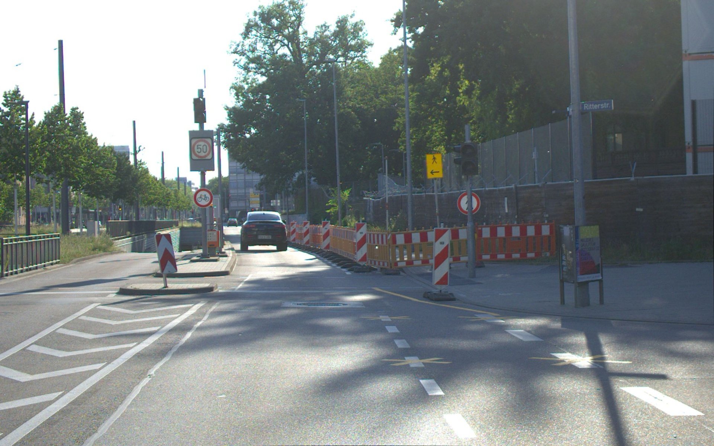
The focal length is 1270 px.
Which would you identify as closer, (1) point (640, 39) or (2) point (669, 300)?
(2) point (669, 300)

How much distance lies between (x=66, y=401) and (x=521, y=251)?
25.2m

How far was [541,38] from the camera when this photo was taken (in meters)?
53.9

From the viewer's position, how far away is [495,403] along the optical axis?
10.1 m

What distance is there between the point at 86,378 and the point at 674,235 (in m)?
22.8

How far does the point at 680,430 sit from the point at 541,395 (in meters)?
2.04

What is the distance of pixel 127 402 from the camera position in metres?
10.5

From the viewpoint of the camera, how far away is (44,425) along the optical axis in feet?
30.2

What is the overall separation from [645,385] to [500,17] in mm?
40968

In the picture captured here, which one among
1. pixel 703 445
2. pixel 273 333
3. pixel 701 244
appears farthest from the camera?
pixel 701 244

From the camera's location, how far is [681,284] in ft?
79.3

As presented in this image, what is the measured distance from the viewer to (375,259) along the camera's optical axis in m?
33.4

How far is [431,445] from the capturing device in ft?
27.5

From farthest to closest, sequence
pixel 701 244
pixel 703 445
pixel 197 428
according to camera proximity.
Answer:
pixel 701 244 > pixel 197 428 > pixel 703 445

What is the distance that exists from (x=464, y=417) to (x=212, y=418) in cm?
188

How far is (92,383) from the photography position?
37.9 ft

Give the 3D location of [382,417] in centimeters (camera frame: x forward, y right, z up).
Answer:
(947, 21, -147)

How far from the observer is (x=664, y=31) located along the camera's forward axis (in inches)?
2040

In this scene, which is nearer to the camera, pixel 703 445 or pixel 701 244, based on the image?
pixel 703 445

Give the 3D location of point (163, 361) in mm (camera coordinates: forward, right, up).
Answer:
(13348, -2004, -1484)

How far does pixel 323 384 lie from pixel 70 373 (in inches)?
105

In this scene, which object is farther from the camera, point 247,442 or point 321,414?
point 321,414

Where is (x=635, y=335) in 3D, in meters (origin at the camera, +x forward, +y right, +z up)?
(16.00, 3.53, -1.46)
